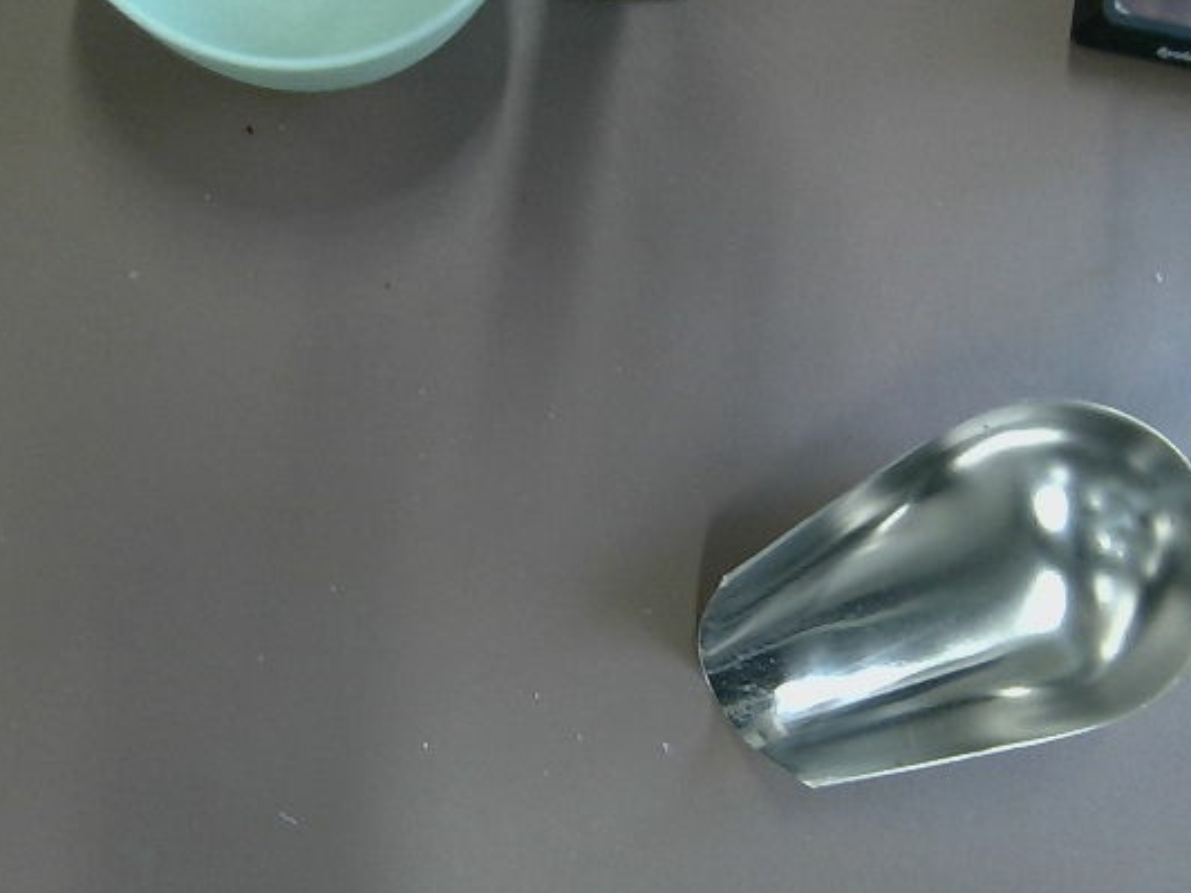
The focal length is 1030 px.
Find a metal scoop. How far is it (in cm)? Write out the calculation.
Pixel: (1015, 583)
Endpoints: (951, 433), (1029, 743)
Span in the image = √((1029 - 951)² + (743 - 433)²) = 320 px
Physical span ≈ 9.8 cm
Depth = focal length · physical span / span in the image = 1030 · 9.8 / 320 = 31.5 cm
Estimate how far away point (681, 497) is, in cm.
33.0
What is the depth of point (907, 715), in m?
0.318
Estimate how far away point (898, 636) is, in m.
0.316
